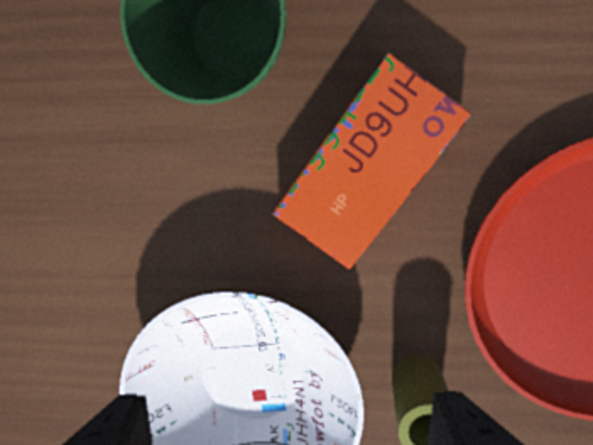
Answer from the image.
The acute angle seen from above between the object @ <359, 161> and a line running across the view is 55°.
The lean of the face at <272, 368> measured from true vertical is 90°.
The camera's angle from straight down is 14°.
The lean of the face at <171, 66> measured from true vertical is 11°.
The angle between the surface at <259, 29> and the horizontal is 0°.
